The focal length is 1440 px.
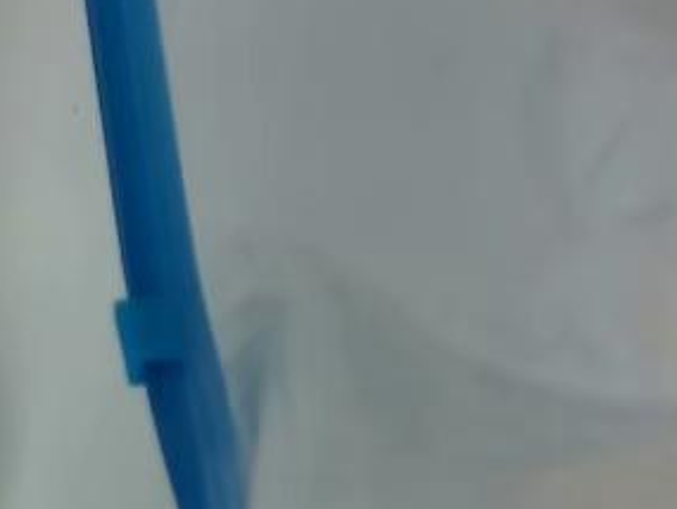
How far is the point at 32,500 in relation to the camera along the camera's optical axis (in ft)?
1.677

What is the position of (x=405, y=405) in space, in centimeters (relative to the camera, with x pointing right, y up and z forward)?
(1.6, -3.6, 34.6)

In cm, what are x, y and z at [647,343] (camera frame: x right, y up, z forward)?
(6.0, -1.8, 28.9)

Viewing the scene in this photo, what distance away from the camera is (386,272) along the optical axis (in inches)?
14.00

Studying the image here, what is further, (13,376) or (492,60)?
(13,376)

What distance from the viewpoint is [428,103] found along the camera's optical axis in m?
0.348

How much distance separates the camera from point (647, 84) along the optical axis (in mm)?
294

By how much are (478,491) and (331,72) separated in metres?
0.119

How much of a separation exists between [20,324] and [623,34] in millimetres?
290

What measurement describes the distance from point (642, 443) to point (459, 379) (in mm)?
54

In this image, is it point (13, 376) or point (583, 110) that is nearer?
point (583, 110)

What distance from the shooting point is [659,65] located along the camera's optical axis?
29.2cm

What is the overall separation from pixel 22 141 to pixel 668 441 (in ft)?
1.011

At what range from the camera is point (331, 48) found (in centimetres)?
38.1

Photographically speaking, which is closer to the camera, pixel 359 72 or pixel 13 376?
pixel 359 72

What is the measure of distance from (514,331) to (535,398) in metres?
0.016

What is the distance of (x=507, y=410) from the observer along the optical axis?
12.57 inches

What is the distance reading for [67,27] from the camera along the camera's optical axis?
49.7 cm

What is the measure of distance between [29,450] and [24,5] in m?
0.161

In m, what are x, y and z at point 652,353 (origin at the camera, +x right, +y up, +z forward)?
(0.060, -0.019, 0.289)

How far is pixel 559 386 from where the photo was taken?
30.7cm
